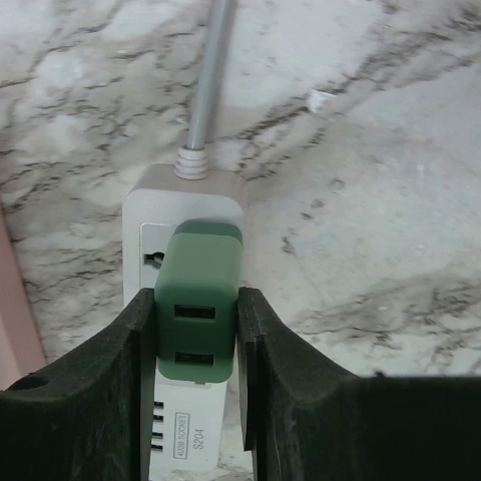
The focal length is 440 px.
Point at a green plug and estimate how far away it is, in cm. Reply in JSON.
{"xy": [197, 283], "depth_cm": 13.4}
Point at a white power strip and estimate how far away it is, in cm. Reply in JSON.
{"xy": [168, 200], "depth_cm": 16.6}
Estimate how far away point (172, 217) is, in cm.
16.8
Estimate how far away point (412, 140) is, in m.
0.178
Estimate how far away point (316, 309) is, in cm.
21.7
